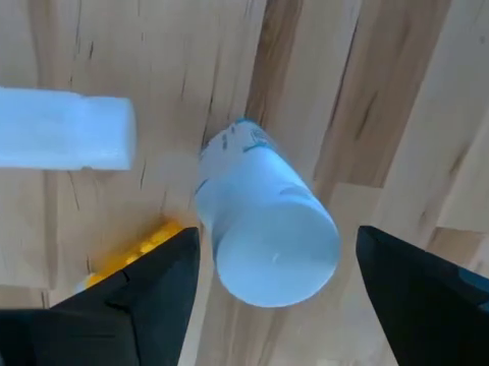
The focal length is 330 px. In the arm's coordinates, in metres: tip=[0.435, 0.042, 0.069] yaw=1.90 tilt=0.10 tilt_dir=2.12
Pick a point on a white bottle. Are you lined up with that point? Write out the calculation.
White bottle: at (266, 239)
Going straight down, the gripper lands at: (283, 239)
Offset right in the image ≈ -0.008 m
Offset up in the image ≈ 0.008 m
Image right, in the arm's axes = (cos(yaw), sin(yaw)) = (cos(1.90), sin(1.90)) = (-0.323, 0.946)
Image up, in the arm's axes = (-sin(yaw), cos(yaw)) = (-0.946, -0.323)
Move = offset right × image right + offset up × image up = -0.008 × (-0.323, 0.946) + 0.008 × (-0.946, -0.323) = (-0.005, -0.010) m
Goal = tip + move = (0.435, 0.042) + (-0.005, -0.010) = (0.430, 0.032) m
Distance to move = √((-0.005)² + (-0.010)²) = 0.011 m
Lined up (within 0.02 m)? 0.011 < 0.02, so yes
